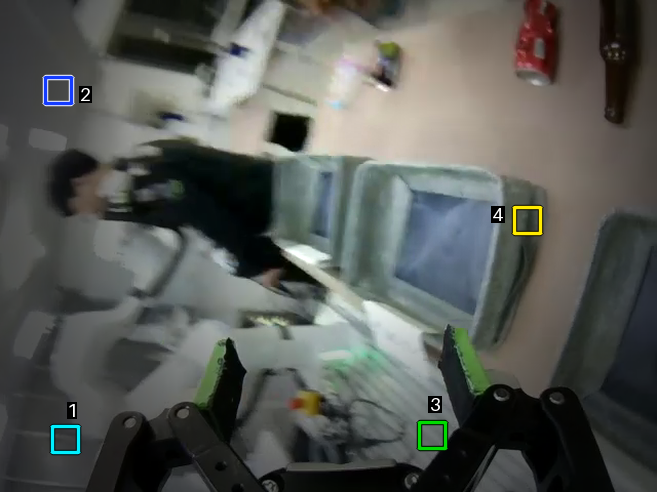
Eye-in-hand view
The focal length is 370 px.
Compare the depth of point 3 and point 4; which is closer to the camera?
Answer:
point 4
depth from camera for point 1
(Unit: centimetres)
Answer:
251.4
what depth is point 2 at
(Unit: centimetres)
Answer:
353.5
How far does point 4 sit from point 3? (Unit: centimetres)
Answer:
51.0
